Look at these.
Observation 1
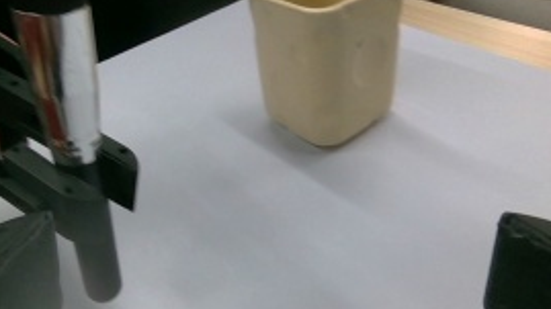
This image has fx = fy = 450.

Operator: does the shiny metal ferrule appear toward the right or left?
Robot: left
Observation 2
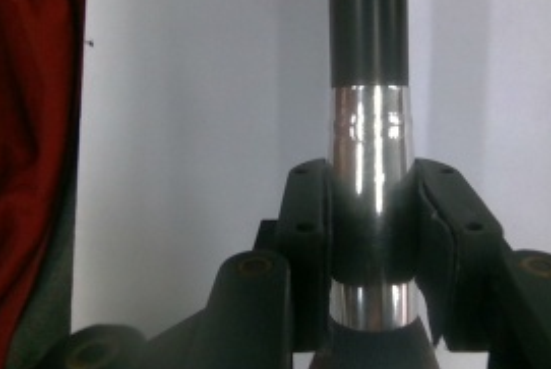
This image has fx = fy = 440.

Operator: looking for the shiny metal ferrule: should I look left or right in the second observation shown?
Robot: right
